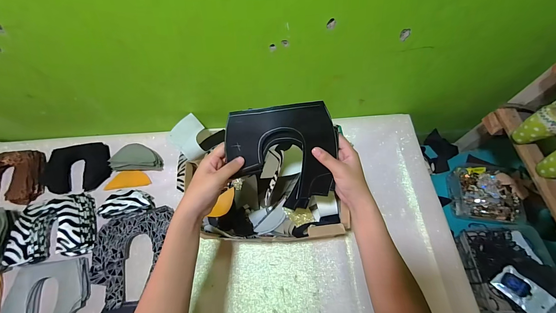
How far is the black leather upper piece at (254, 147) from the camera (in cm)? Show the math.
Edge pixels: (225, 155), (337, 155)
Physical size ≈ 18.4 cm
Size in pixels = 337 - 225 = 112 px
Focal length ≈ 250 px
Depth = focal length × physical size / size in pixels = 250 × 18.4 / 112 = 41.1 cm
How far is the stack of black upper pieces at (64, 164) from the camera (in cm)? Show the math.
Edge pixels: (43, 170), (112, 169)
Physical size ≈ 18.0 cm
Size in pixels = √((112 - 43)² + (170 - 169)²) = 69 px
Depth = focal length × physical size / size in pixels = 250 × 18.0 / 69 = 65.2 cm
